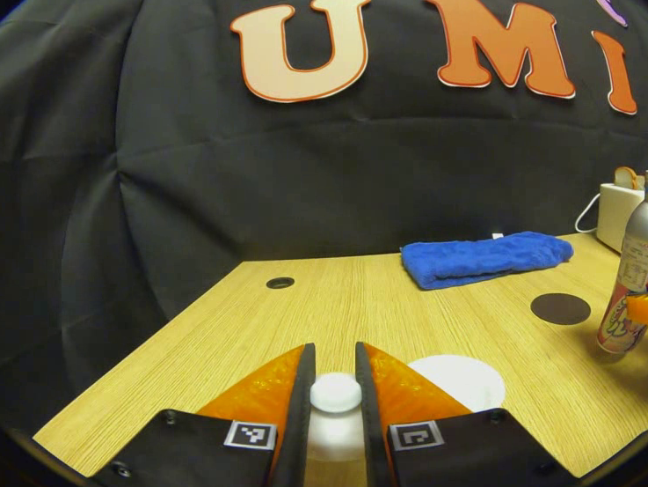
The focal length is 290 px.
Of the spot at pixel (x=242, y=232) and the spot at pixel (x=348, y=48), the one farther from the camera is the spot at pixel (x=242, y=232).
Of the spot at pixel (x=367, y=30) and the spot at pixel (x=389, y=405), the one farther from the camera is the spot at pixel (x=367, y=30).
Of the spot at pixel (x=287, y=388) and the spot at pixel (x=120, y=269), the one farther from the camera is the spot at pixel (x=120, y=269).
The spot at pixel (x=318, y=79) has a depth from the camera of 49.2 cm.
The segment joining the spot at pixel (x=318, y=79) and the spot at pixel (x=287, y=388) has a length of 59.7 cm.
